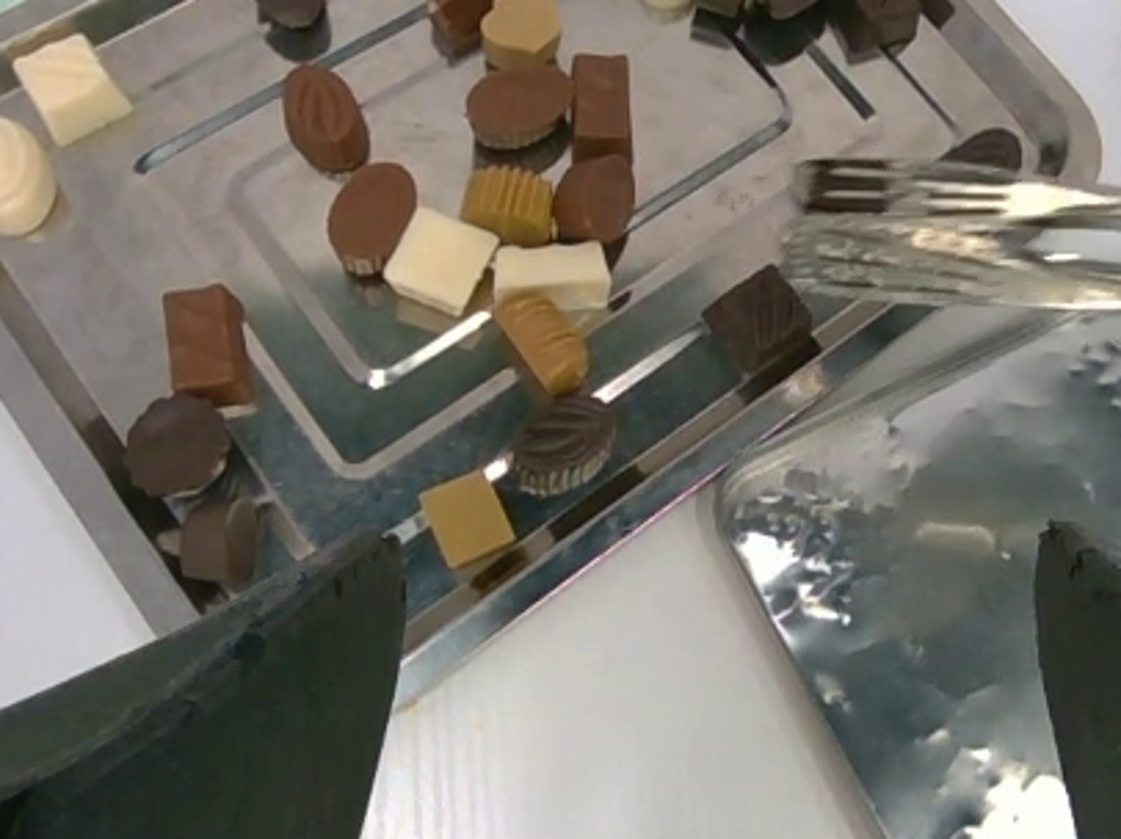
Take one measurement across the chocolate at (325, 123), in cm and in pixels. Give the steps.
True size ≈ 3.6 cm
Edges: (305, 63), (340, 168)
Apparent size = √((340 - 305)² + (168 - 63)²) = 111 px
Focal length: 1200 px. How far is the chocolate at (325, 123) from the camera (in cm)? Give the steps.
Distance from the camera = focal length · true size / apparent size = 1200 · 3.6 / 111 = 38.9 cm
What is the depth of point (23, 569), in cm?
33.8
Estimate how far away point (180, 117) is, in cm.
38.8
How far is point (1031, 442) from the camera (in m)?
0.391
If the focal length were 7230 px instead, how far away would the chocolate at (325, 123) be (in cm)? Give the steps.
Distance from the camera = focal length · true size / apparent size = 7230 · 3.6 / 111 = 234.5 cm
